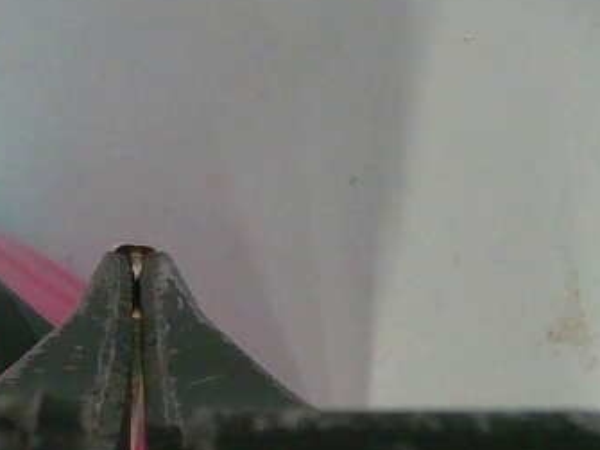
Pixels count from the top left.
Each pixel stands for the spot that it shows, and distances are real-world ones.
How far off is pixel (x=398, y=196) from pixel (x=38, y=239)? A rough figure will do. Tell me briefly. -> Approximately 192 mm.
Compute the norm of the vector from pixel (x=90, y=129) to pixel (x=473, y=214). A rough figure will do. Tell me briefly. -> That's roughly 194 mm.
From pixel (x=317, y=160), how far is pixel (x=518, y=266)? A rough figure will do. Tell me briefly. -> roughly 81 mm
Where along the depth axis is pixel (x=518, y=266), counting from the camera? A rough figure will do. Tell me briefly. -> The camera is 248 mm from pixel (x=518, y=266).
Check whether the distance from the camera to pixel (x=317, y=160) exceeds 660 mm. -> no
For this photo, is pixel (x=38, y=239) or pixel (x=473, y=214) closer to the camera? Tell me briefly. -> Pixel (x=473, y=214) is closer.
which one closer to camera, pixel (x=473, y=406) or pixel (x=90, y=129)? Tell me briefly. -> Pixel (x=473, y=406).
Where along the depth axis is pixel (x=398, y=196), counting from the camera? A rough figure will do. Tell me briefly. -> Depth: 272 mm.
